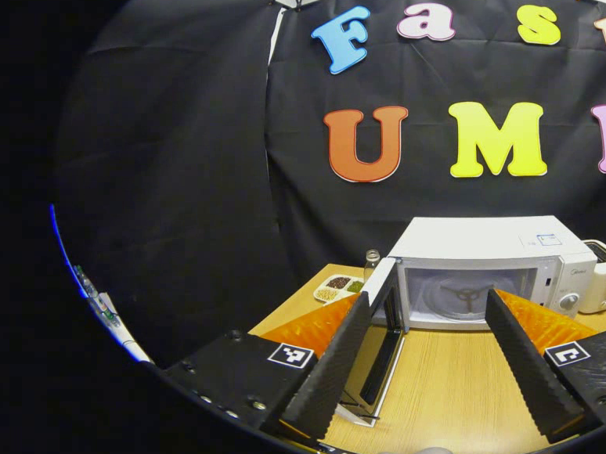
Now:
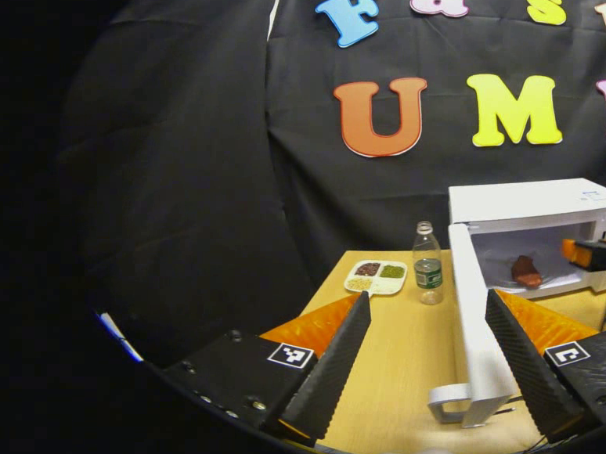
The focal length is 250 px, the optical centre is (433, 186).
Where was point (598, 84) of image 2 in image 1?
[593, 109]
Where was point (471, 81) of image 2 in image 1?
[453, 109]
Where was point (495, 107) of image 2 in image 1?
[475, 137]
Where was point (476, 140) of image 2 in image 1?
[454, 171]
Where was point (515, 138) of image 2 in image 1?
[495, 170]
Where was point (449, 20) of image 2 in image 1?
[435, 45]
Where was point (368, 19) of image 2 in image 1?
[357, 45]
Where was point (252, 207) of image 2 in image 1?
[249, 218]
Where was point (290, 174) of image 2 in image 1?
[285, 192]
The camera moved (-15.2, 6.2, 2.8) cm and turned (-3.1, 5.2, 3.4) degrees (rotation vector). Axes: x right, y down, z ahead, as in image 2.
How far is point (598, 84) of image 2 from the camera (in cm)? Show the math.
Same point in image 1: (593, 109)
Lens distortion: too large to triangulate
Estimated depth ≈ 75.0 cm
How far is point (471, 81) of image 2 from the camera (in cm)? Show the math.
Same point in image 1: (453, 109)
Lens distortion: too large to triangulate
Estimated depth ≈ 76.5 cm
